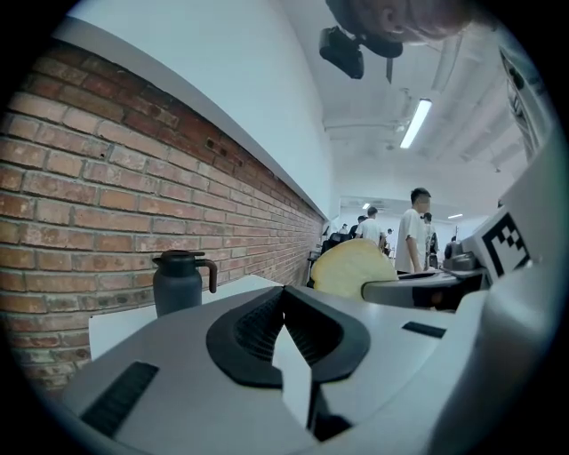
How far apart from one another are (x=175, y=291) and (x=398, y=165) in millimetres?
4289

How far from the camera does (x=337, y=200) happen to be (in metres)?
3.225

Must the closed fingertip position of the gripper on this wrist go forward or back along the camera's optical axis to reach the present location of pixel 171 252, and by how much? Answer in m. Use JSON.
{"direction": "forward", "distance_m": 0.165}

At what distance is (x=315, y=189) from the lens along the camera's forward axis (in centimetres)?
148.1

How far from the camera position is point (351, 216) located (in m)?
3.983

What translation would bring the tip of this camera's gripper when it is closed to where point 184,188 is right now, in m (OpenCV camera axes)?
(-0.347, -0.178, 0.279)

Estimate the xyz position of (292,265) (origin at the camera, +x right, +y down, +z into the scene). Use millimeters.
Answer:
(105, 458, 1487)

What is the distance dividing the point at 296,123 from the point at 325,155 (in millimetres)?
1347

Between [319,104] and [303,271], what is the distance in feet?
8.236

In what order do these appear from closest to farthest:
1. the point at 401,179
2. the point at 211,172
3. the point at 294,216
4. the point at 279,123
1. the point at 211,172
2. the point at 279,123
3. the point at 294,216
4. the point at 401,179

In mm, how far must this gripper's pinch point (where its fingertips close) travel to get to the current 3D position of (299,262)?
1656

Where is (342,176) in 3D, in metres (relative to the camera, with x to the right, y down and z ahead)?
(1.504, -1.248, 3.148)

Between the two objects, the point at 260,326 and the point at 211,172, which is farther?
the point at 211,172

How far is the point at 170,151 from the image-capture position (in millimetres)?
316

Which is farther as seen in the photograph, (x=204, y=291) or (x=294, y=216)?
(x=294, y=216)

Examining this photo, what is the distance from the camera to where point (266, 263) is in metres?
0.943

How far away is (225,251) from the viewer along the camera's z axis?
59.0cm

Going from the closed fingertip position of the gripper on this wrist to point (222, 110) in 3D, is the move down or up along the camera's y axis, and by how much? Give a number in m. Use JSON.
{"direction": "up", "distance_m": 0.417}

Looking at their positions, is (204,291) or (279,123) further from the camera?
(279,123)

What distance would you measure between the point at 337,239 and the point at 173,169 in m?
1.972

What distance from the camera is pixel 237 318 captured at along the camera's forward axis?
6.2cm

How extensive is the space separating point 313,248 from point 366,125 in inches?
87.84

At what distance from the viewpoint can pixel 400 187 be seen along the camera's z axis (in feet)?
8.757

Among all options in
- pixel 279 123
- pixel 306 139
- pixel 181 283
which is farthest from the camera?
pixel 306 139

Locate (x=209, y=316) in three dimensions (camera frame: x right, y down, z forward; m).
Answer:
(-0.043, 0.053, 0.063)

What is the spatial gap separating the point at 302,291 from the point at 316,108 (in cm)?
197.6

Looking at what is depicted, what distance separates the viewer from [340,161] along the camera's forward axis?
3131 millimetres
